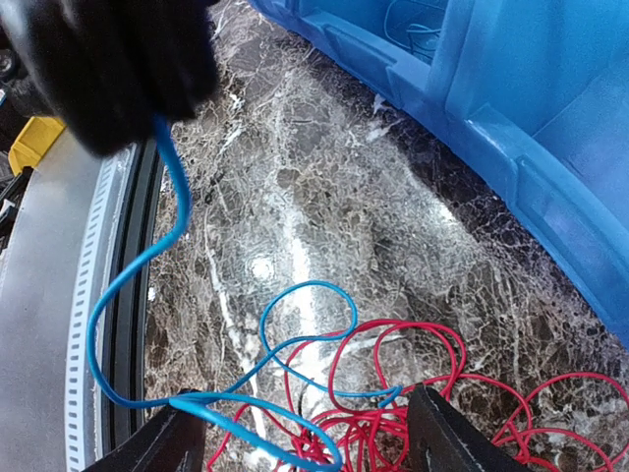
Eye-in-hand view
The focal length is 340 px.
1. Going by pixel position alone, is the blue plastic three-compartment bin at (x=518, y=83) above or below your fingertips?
Above.
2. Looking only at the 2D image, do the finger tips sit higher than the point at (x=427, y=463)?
Yes.
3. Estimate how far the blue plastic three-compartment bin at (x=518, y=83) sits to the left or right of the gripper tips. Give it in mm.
91 mm right.
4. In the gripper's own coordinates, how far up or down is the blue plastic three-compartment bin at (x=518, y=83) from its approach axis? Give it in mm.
97 mm up.
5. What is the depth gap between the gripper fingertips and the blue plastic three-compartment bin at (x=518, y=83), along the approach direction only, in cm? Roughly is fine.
7 cm.
